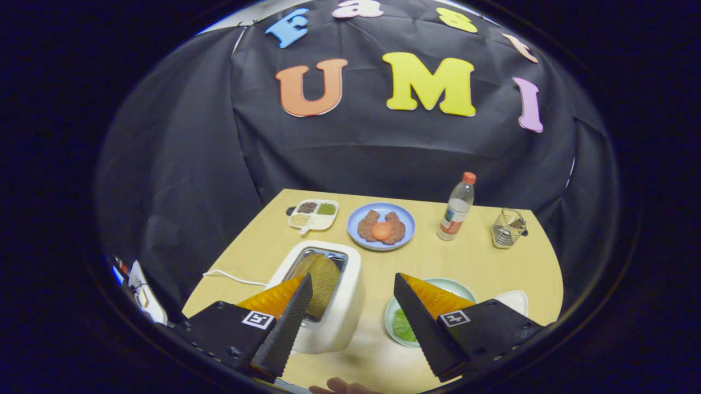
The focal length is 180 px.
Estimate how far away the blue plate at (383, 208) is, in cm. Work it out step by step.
Physical size ≈ 20.6 cm
Opposite edges: (347, 226), (415, 226)
Size in the image = 415 - 347 = 68 px
Depth = focal length * physical size / size in the image = 180 * 20.6 / 68 = 54.5 cm
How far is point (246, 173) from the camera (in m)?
0.790
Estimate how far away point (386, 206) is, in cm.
59.0
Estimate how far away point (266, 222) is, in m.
0.568
